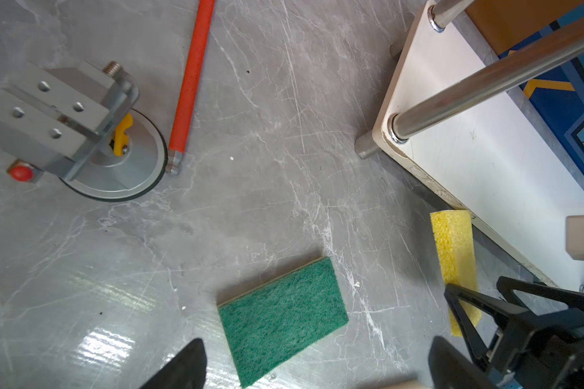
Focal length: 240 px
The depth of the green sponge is 228 millimetres.
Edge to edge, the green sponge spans 68 millimetres.
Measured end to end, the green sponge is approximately 110 millimetres.
